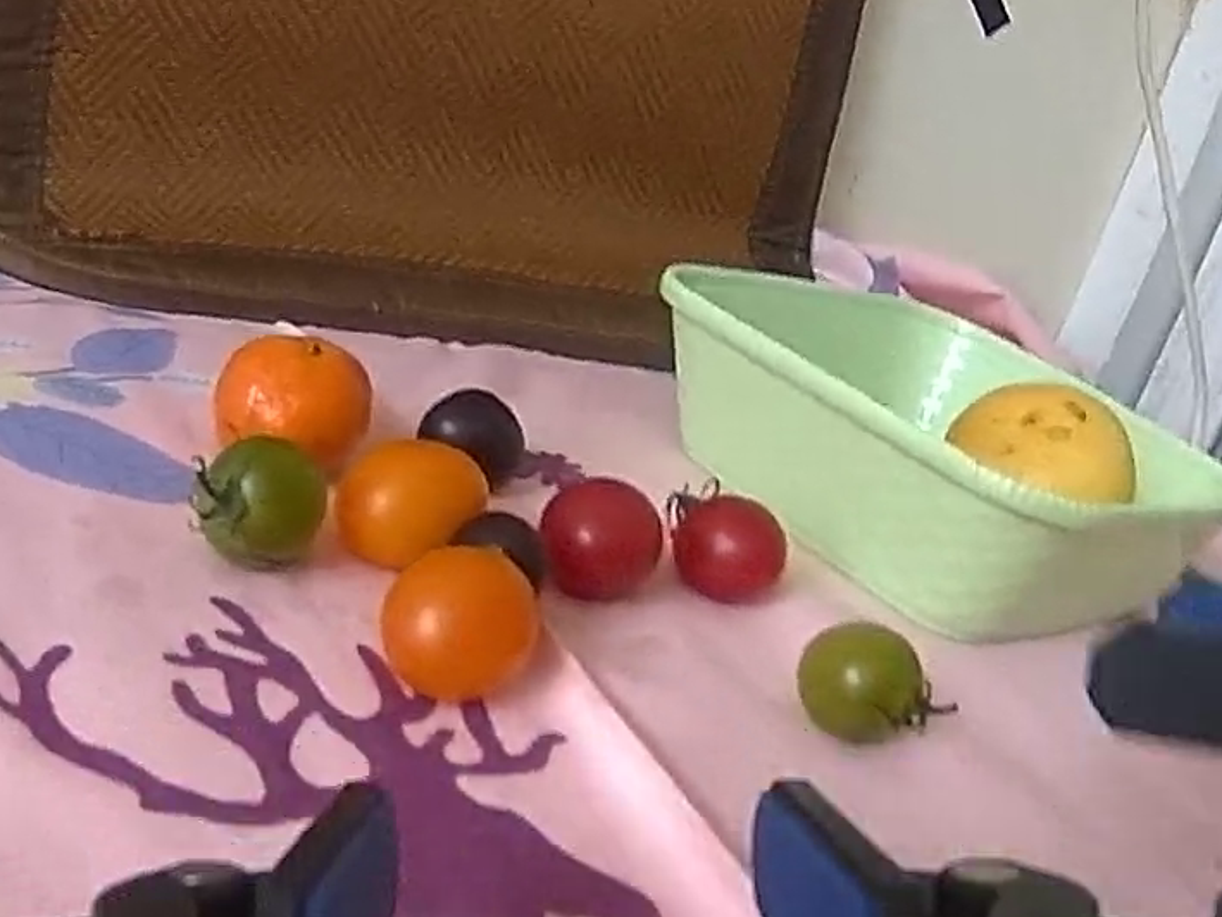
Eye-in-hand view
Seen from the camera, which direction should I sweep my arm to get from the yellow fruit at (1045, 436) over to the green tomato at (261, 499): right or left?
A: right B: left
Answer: B
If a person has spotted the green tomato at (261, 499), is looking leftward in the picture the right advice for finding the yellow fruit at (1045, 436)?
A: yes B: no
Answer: B
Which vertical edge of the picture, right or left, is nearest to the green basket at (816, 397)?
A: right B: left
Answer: A
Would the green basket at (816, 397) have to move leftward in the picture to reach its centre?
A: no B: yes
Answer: B
